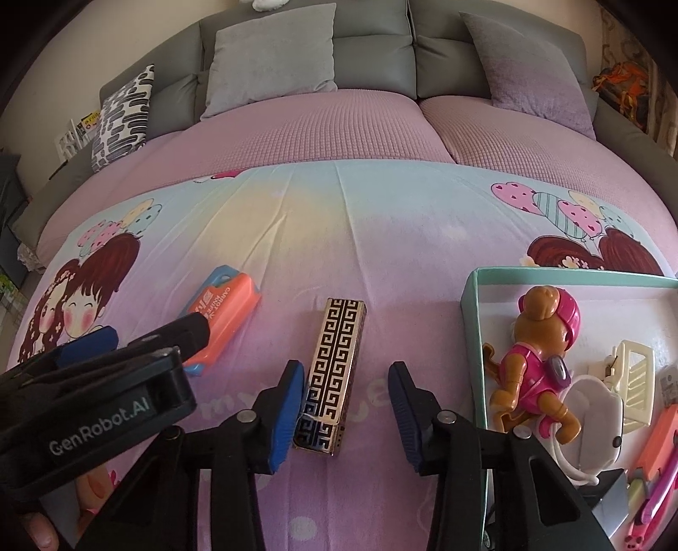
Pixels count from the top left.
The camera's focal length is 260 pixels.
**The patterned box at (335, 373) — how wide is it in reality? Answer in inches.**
0.8 inches

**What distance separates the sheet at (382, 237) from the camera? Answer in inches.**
7.0 inches

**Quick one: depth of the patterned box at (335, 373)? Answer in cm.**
11.8 centimeters

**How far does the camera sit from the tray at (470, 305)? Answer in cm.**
11.9 centimeters

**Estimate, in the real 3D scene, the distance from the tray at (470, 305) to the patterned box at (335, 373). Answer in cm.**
7.4 centimeters

